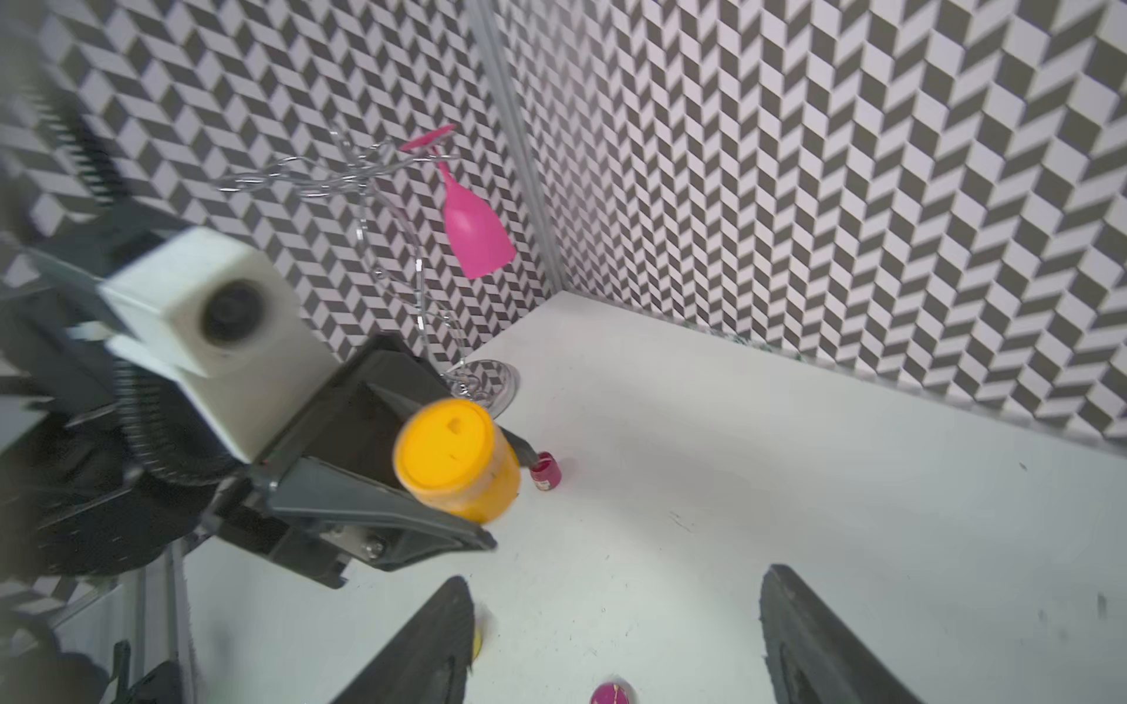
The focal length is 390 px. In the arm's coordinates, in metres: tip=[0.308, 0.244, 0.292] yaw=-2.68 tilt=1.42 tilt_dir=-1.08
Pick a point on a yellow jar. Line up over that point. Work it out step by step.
Yellow jar: at (455, 458)
Spot straight below the gripper: below the image
Offset right in the image ~ -0.047 m
Offset up in the image ~ 0.039 m
Image right, in the arm's axes = (cos(yaw), sin(yaw)) = (cos(-2.68), sin(-2.68)) = (-0.895, -0.445)
Image up, in the arm's axes = (-sin(yaw), cos(yaw)) = (0.445, -0.895)
Move = offset right * image right + offset up * image up = -0.047 * (-0.895, -0.445) + 0.039 * (0.445, -0.895) = (0.059, -0.014) m
Target = tip + move = (0.308, 0.244) + (0.059, -0.014) = (0.367, 0.230) m
Distance to move = sqrt(0.059**2 + (-0.014)**2) = 0.061 m
Lined up before the move (within 0.02 m)? 0.061 >= 0.02, so no
